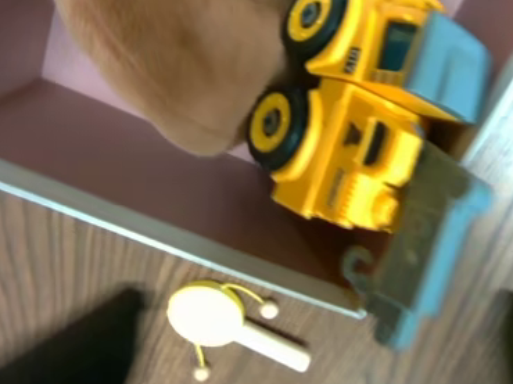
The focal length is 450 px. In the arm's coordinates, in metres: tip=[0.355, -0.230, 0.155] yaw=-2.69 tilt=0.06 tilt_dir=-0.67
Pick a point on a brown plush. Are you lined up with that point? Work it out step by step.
Brown plush: pixel (172, 14)
Where the gripper would land: (325, 177)
Offset right in the picture ≈ -0.055 m
Offset up in the picture ≈ 0.048 m
Picture right, in the arm's axes = (cos(yaw), sin(yaw)) = (cos(-2.69), sin(-2.69)) = (-0.900, -0.436)
Picture up, in the arm's axes = (-sin(yaw), cos(yaw)) = (0.436, -0.900)
Move = offset right * picture right + offset up * picture up = -0.055 * (-0.900, -0.436) + 0.048 * (0.436, -0.900) = (0.070, -0.019) m
New position = tip + move = (0.355, -0.230) + (0.070, -0.019) = (0.425, -0.249) m
Length of the move = sqrt(0.070^2 + (-0.019)^2) = 0.073 m
Lined up (within 0.02 m)? 0.073 >= 0.02, so no
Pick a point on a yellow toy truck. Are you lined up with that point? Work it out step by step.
Yellow toy truck: pixel (394, 61)
Where the gripper would land: (325, 177)
Offset right in the picture ≈ 0.021 m
Offset up in the picture ≈ 0.036 m
Picture right, in the arm's axes = (cos(yaw), sin(yaw)) = (cos(-2.69), sin(-2.69)) = (-0.900, -0.436)
Picture up, in the arm's axes = (-sin(yaw), cos(yaw)) = (0.436, -0.900)
Move = offset right * picture right + offset up * picture up = 0.021 * (-0.900, -0.436) + 0.036 * (0.436, -0.900) = (-0.003, -0.042) m
New position = tip + move = (0.355, -0.230) + (-0.003, -0.042) = (0.352, -0.272) m
Length of the move = sqrt((-0.003)^2 + (-0.042)^2) = 0.042 m
Lined up (within 0.02 m)? 0.042 >= 0.02, so no
